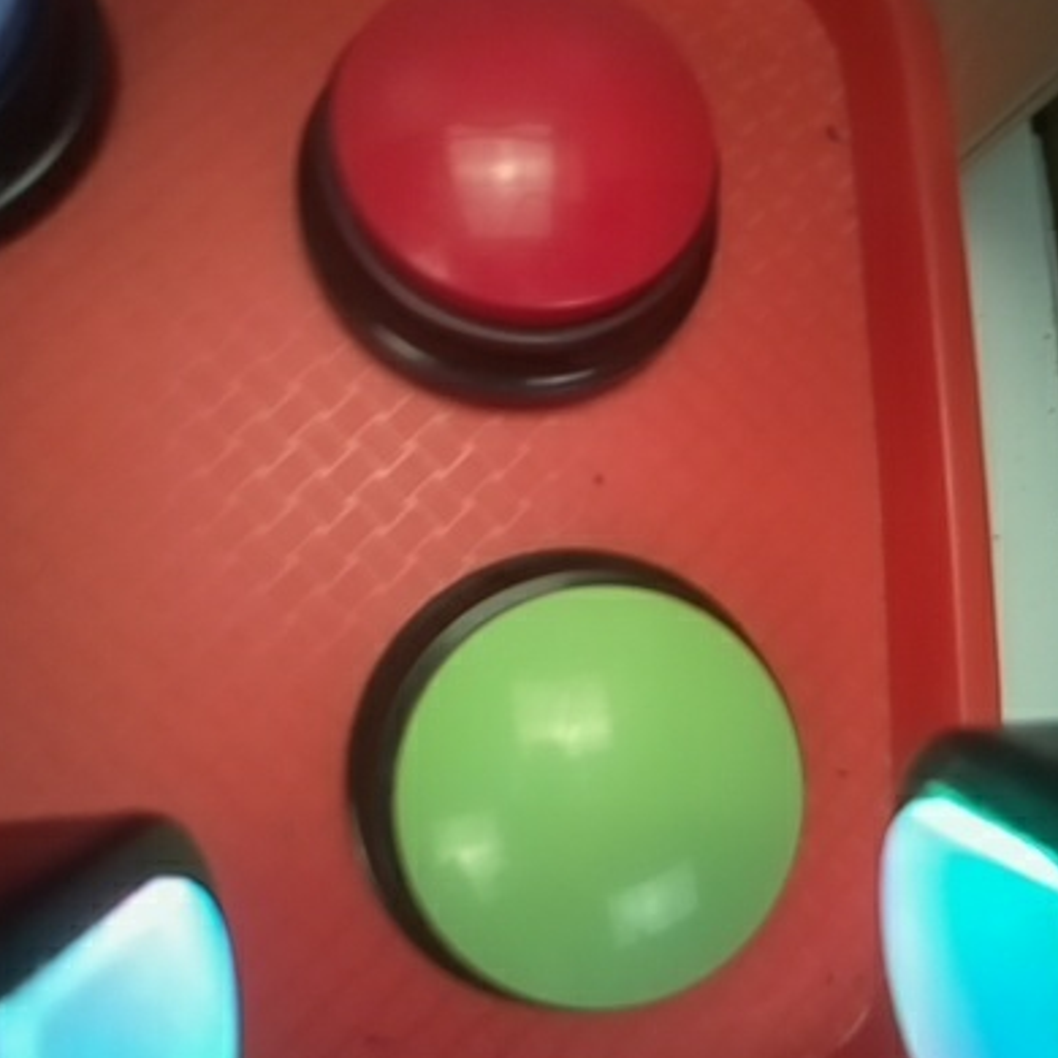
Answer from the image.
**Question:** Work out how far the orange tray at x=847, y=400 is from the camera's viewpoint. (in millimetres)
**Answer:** It's about 198mm away.

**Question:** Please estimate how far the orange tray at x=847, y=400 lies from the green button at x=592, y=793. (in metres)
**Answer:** Best guess: 0.107m.

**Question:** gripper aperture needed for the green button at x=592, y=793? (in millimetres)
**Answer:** 70mm or so.

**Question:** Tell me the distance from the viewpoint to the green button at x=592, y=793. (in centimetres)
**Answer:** I'd estimate 14.5cm.

